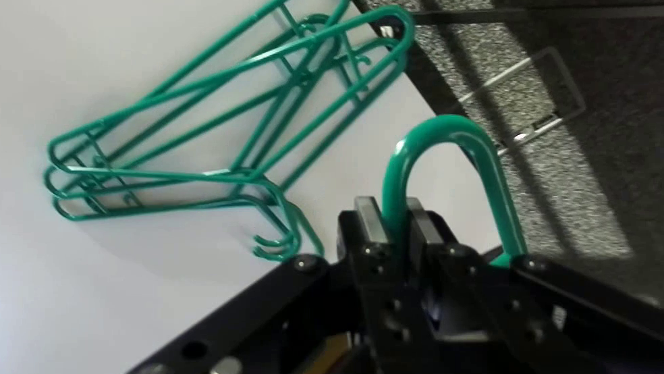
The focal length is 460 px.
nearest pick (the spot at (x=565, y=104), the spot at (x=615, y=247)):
The spot at (x=565, y=104).
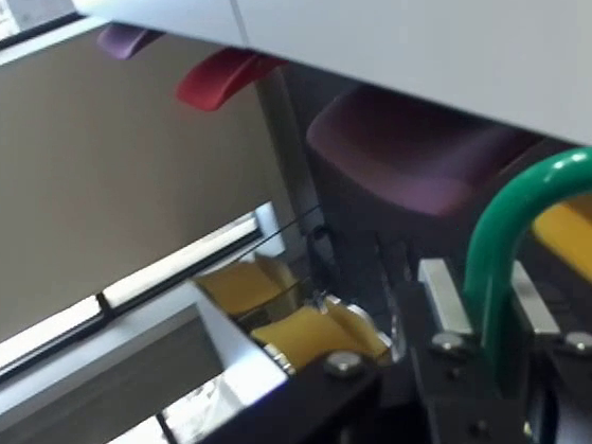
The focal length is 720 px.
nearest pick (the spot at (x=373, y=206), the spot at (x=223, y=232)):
The spot at (x=373, y=206).
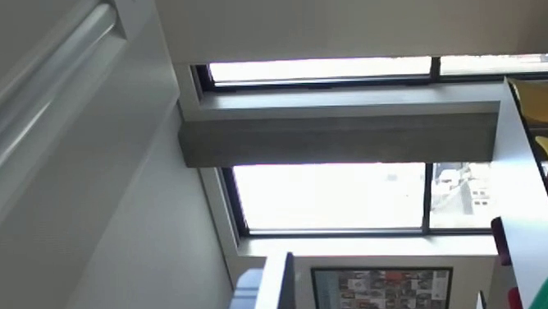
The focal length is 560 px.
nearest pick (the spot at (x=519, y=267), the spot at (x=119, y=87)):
The spot at (x=119, y=87).
